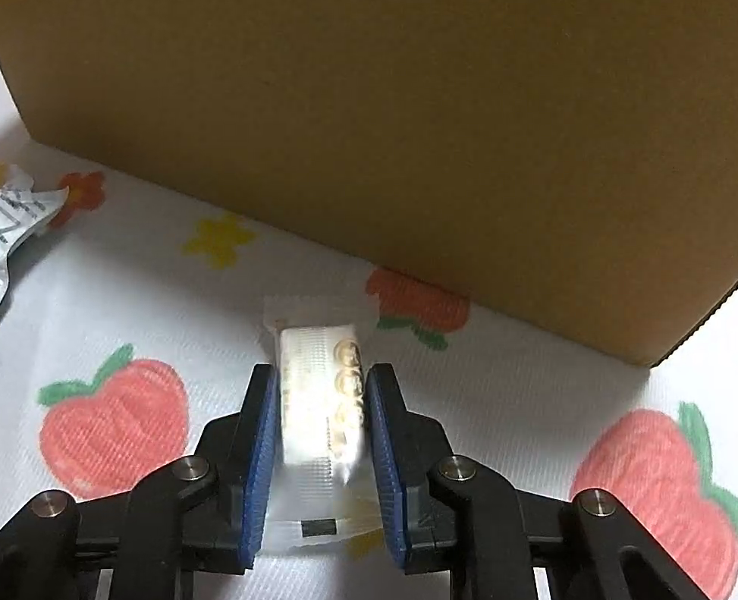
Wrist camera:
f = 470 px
**Question:** The box wall at (409, 87) — depth, in centimetres? Tell me briefly.
**Answer:** It's about 9.7 centimetres away.

**Question:** Farther one, the surface at (567, 356) or the small white wrapped biscuit at (322, 387)? Tell me briefly.
**Answer:** It's the surface at (567, 356).

**Question:** 12 centimetres — is the surface at (580, 163) closer than that to the camera? Reply YES or NO.
**Answer:** YES

**Question:** What's the z-distance of the surface at (705, 140) from the camera, in centimetres? Tell me briefly.
**Answer:** Looks like 7.5 centimetres.

